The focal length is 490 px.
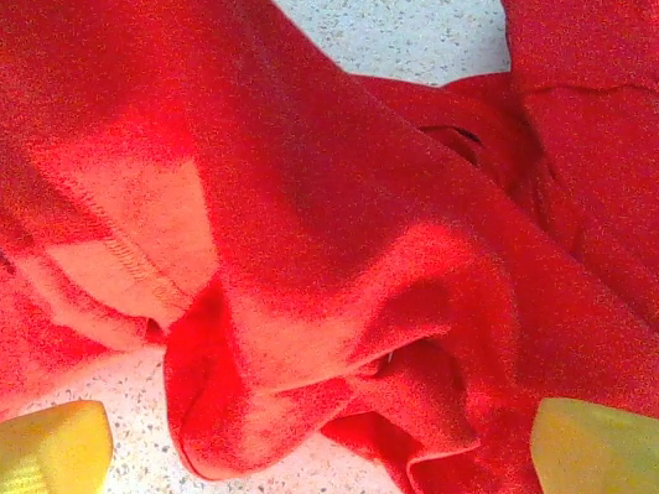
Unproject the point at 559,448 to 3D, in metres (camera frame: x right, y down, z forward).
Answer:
(0.040, 0.036, 0.086)

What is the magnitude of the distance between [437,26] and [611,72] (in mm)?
124

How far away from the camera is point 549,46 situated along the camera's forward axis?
0.643ft

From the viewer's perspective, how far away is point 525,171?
0.190 meters

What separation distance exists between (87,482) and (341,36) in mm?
272

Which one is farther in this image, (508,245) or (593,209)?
(593,209)

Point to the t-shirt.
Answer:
[286,192]

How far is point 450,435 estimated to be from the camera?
0.154 metres

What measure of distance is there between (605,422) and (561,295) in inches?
2.94

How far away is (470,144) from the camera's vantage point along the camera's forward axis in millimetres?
207

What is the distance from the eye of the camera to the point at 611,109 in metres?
0.180

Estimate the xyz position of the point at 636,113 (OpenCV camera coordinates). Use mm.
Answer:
(112, -49, 179)

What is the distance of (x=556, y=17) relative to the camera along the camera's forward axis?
0.203m

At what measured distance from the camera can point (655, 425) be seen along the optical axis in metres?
0.079

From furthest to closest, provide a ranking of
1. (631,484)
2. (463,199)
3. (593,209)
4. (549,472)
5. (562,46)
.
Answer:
1. (562,46)
2. (593,209)
3. (463,199)
4. (549,472)
5. (631,484)

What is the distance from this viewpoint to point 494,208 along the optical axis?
0.475 ft

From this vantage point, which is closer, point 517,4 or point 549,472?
point 549,472

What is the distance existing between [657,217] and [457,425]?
97mm
